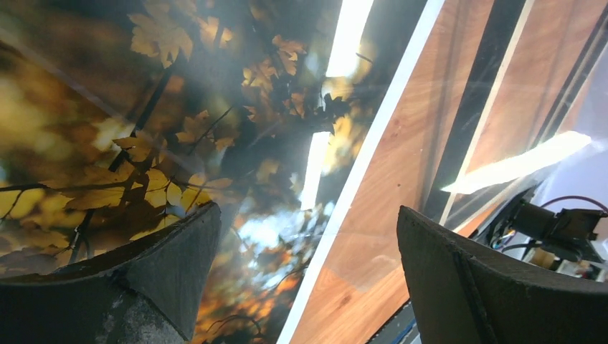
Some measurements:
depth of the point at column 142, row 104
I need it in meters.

About 0.111 m from the camera.

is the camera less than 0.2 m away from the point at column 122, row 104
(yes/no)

yes

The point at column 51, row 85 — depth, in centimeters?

Around 9.3 cm.

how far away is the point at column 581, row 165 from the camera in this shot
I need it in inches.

Roughly 30.2 in.

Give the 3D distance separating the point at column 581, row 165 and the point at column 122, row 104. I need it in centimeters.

It's about 99.6 cm.

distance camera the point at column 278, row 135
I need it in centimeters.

The camera is 15.9 cm from the point at column 278, row 135.

